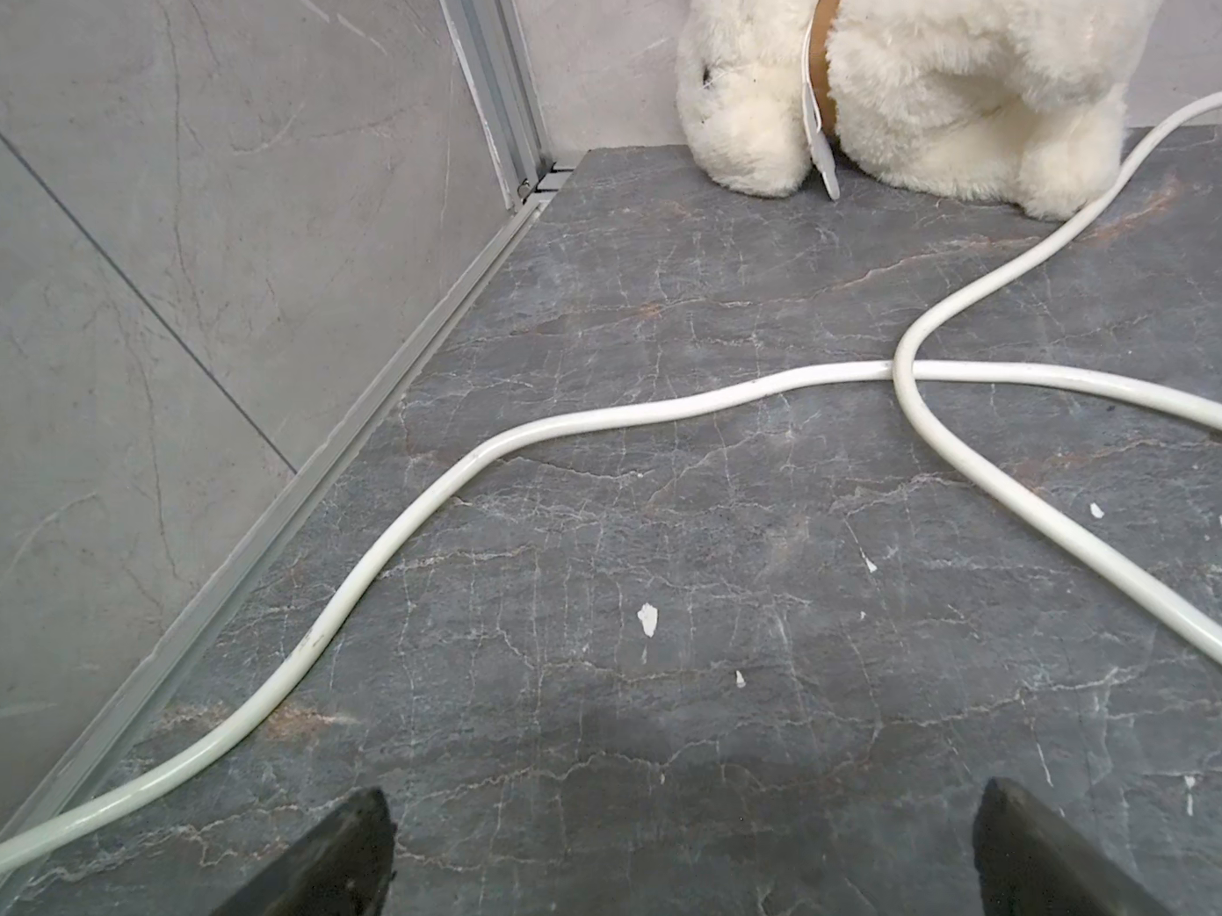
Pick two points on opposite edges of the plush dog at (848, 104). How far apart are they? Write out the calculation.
Actual span ≈ 21.9 cm
Edge pixels: (676, 104), (1126, 104)
Span in pixels = 1126 - 676 = 450 px
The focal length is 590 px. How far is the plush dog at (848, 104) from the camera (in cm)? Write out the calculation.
Depth = focal length × actual span / span in pixels = 590 × 21.9 / 450 = 28.7 cm
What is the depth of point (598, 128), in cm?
44.0
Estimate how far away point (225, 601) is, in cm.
23.8
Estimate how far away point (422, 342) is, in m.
0.383
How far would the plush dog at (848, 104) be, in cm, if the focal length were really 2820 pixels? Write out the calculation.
Depth = focal length × actual span / span in pixels = 2820 × 21.9 / 450 = 137.2 cm
